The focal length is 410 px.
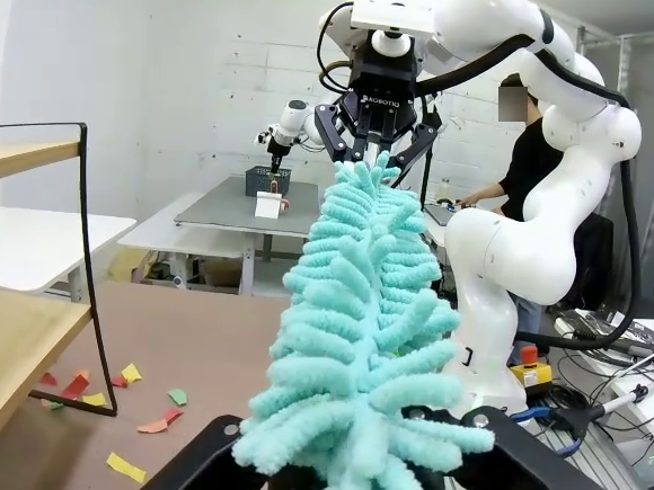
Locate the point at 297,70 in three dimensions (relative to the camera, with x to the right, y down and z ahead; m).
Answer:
(-0.230, -1.336, 2.925)

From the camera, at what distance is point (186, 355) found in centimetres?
60.1

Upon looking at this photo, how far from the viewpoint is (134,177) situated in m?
2.847

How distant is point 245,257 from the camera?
178.8 centimetres

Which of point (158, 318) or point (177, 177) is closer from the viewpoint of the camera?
point (158, 318)

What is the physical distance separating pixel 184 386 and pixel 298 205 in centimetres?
149.8

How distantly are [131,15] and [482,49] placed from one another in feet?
8.932

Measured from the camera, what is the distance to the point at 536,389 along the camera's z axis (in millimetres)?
761

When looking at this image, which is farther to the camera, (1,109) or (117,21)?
(117,21)

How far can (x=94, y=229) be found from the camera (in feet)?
3.750

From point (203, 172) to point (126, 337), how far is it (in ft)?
8.828

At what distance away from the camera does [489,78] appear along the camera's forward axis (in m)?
2.822

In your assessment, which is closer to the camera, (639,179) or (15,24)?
(15,24)

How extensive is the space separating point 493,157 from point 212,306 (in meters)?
2.857

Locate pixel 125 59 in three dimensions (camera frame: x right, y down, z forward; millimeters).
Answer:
(-1374, -1272, 2352)

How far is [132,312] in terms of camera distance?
699 millimetres

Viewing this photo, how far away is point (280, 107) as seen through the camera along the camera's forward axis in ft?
9.875
